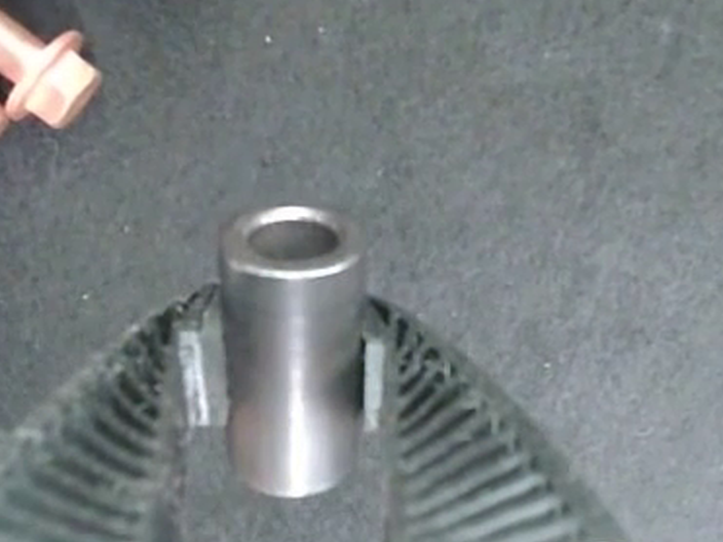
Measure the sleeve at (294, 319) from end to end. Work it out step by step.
True span: about 4.1 cm
Edges: (289, 205), (303, 495)
Apparent span = sqrt((303 - 289)^2 + (495 - 205)^2) = 290 px
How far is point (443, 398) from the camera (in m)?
0.105
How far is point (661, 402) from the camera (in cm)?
20.9
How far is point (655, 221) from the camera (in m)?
0.197
